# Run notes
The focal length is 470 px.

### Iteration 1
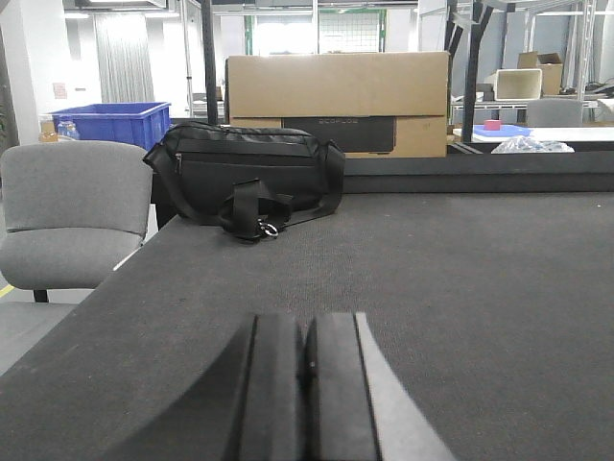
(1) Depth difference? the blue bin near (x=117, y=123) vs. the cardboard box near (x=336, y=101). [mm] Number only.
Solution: 549
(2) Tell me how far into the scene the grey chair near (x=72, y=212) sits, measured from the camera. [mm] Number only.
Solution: 1258
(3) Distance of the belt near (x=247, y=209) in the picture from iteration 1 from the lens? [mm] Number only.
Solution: 716

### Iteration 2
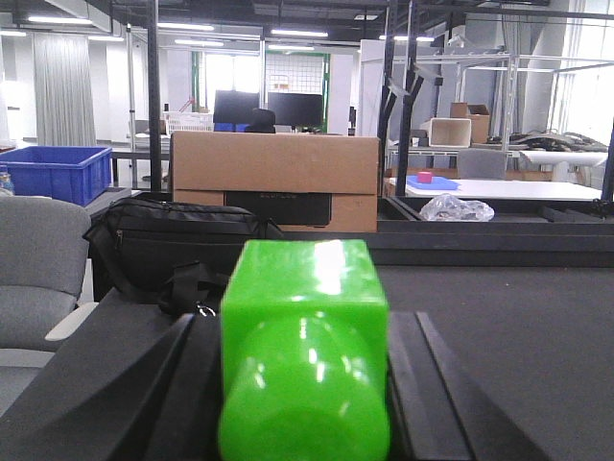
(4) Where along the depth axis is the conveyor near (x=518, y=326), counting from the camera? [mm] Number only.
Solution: 792

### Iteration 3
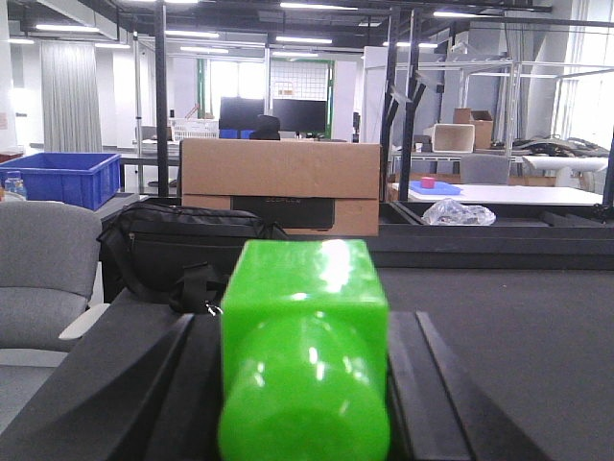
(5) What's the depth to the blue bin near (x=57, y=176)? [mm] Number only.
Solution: 1553
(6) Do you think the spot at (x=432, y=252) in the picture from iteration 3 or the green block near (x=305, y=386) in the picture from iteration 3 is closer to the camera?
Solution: green block near (x=305, y=386) in the picture from iteration 3
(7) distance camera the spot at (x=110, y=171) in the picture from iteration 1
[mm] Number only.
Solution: 1244
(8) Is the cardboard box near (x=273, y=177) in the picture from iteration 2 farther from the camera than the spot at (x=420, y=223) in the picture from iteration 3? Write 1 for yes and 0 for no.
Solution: 0
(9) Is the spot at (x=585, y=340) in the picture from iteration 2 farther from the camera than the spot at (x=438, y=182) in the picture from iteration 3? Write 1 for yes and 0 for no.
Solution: 0
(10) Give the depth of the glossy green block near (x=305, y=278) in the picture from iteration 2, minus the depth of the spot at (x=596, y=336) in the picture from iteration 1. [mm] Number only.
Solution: -354
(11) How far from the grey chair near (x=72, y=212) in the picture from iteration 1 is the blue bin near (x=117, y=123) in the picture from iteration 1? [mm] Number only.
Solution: 387
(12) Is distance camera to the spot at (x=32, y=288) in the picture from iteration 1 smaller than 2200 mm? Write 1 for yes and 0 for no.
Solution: 1
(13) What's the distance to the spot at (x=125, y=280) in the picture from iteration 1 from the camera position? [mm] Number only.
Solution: 608
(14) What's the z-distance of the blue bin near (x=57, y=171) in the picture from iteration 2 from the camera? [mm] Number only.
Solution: 1516
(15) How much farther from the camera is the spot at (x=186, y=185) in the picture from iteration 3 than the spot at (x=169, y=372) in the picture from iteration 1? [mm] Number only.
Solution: 673
